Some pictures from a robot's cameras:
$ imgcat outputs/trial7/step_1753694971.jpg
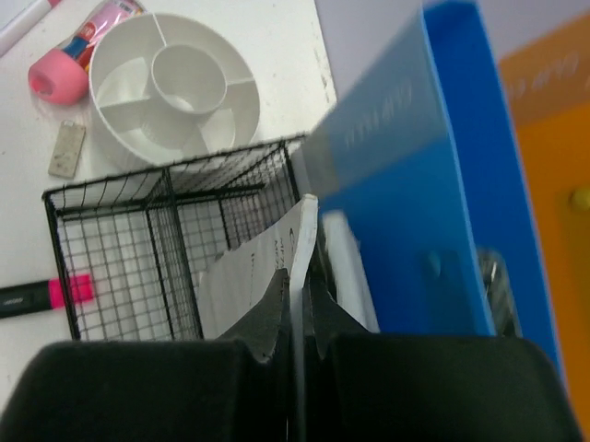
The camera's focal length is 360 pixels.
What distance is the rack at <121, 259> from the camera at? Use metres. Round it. Depth: 0.36m.
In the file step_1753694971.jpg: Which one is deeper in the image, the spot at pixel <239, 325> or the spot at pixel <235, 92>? Looks like the spot at pixel <235, 92>.
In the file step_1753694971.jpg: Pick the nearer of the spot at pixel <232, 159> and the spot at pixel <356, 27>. I'd say the spot at pixel <232, 159>.
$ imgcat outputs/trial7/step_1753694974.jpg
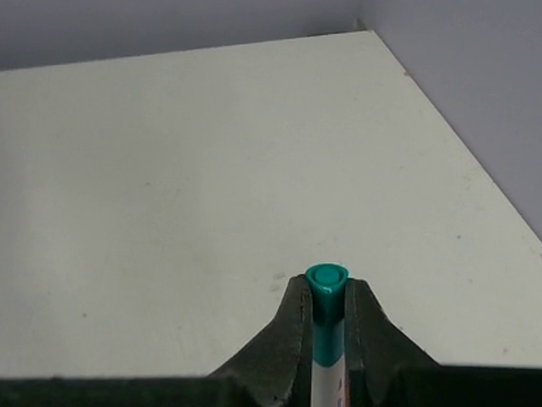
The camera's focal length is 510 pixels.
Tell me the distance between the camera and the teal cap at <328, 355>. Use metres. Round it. I'd say 0.15m.
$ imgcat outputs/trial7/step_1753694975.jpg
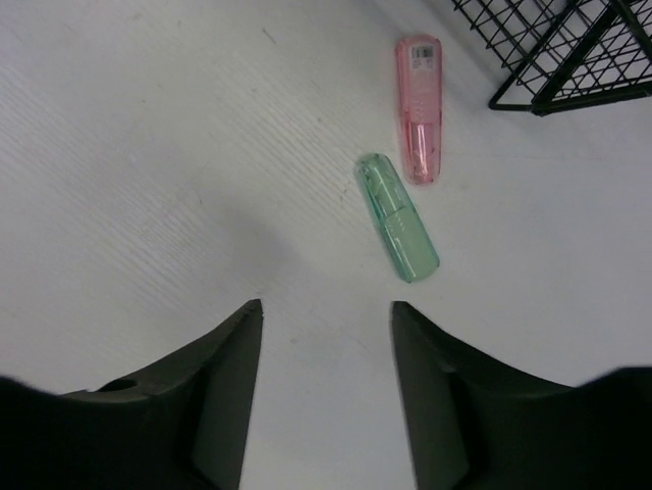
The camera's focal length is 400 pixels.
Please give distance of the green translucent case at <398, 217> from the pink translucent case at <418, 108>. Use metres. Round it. Around 0.06m, point to point.
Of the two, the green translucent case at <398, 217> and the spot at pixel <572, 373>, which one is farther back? the spot at pixel <572, 373>
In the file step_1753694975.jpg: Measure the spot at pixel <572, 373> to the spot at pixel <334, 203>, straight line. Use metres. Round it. About 0.24m, straight-line.
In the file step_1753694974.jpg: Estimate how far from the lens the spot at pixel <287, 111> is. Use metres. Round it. Roughly 0.52m.
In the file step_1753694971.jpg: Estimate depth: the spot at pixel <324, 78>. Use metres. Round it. Somewhere near 0.52m.
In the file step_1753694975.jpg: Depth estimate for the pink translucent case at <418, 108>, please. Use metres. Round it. Close to 0.23m.
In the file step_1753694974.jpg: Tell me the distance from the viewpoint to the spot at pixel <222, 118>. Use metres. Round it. Somewhere near 0.50m.
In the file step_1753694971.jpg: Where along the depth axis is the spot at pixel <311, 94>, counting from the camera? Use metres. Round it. 0.51m or so.
